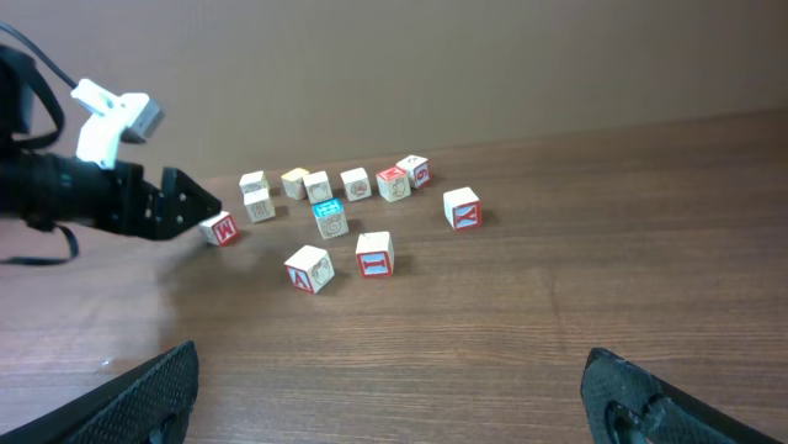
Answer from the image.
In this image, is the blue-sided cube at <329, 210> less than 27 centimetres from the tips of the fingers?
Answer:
no
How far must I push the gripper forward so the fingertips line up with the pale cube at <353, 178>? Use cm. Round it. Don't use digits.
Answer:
forty centimetres
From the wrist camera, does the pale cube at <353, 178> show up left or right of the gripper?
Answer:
left
